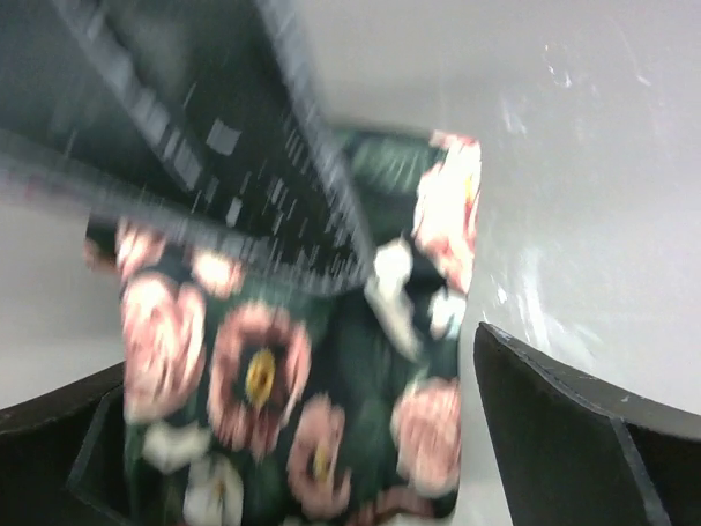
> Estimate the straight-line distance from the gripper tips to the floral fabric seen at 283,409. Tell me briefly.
Distance from the claw tips to the floral fabric seen at 283,409 is estimated at 70mm.
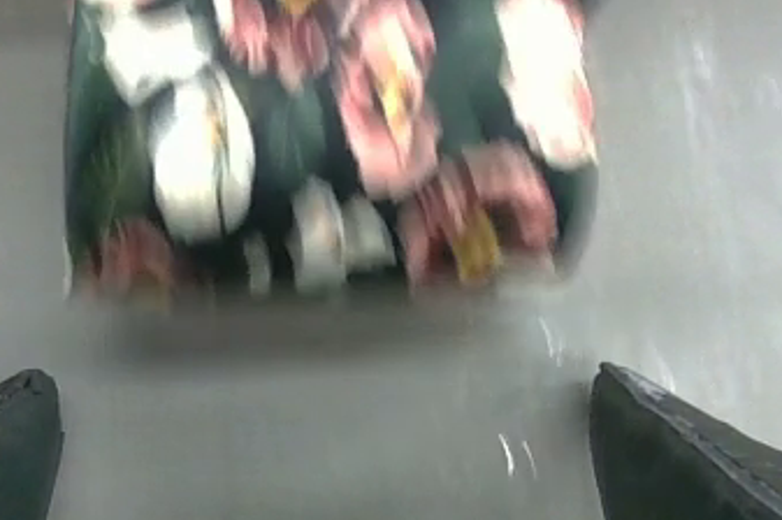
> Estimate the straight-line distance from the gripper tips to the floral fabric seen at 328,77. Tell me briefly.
Distance from the claw tips to the floral fabric seen at 328,77 is estimated at 60mm.
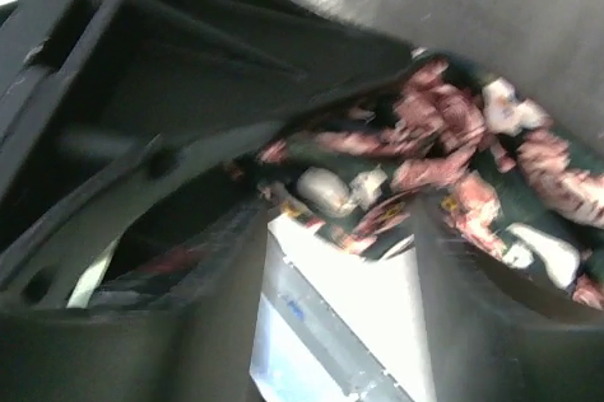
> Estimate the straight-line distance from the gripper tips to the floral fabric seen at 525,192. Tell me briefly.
Distance from the claw tips to the floral fabric seen at 525,192 is estimated at 53mm.
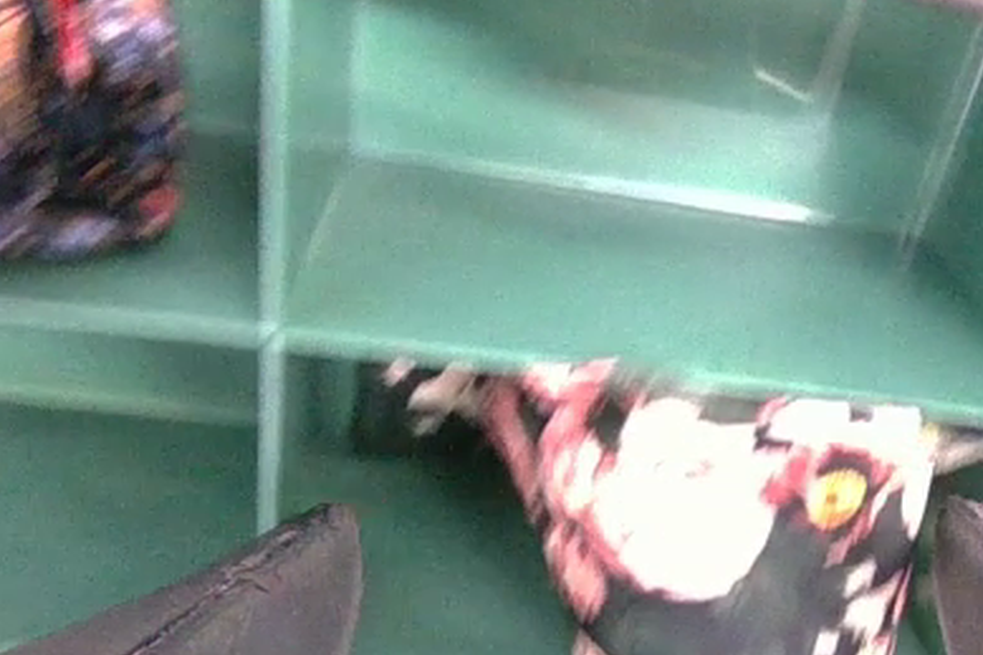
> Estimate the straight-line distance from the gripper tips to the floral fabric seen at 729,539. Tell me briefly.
Distance from the claw tips to the floral fabric seen at 729,539 is estimated at 18mm.
